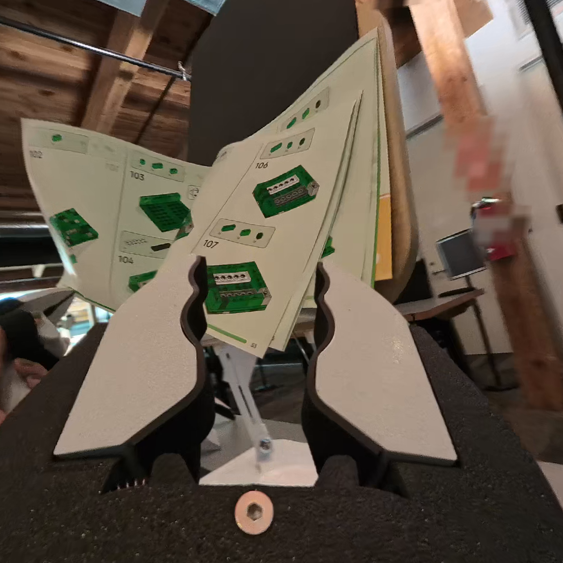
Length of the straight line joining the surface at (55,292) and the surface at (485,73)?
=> 3.87 metres.
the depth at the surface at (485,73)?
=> 3.07 metres.
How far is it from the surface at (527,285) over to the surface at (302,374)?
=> 2.91 metres.
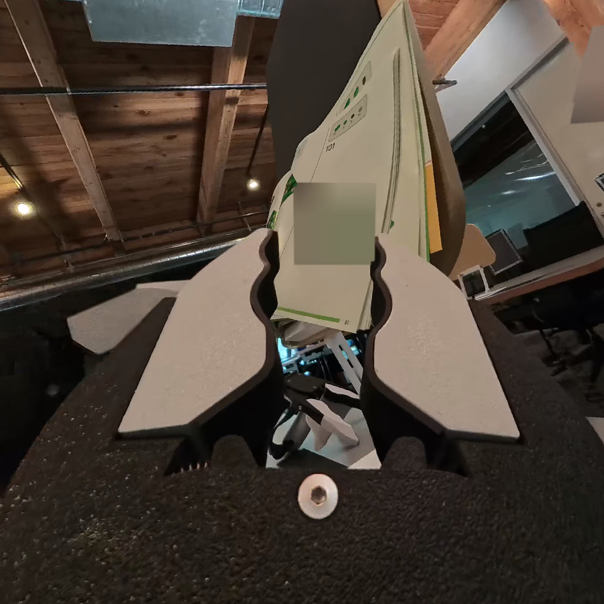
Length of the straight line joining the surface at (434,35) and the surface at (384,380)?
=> 4.68 metres.
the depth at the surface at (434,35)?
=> 3.36 metres.
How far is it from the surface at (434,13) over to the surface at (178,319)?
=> 4.45 metres.
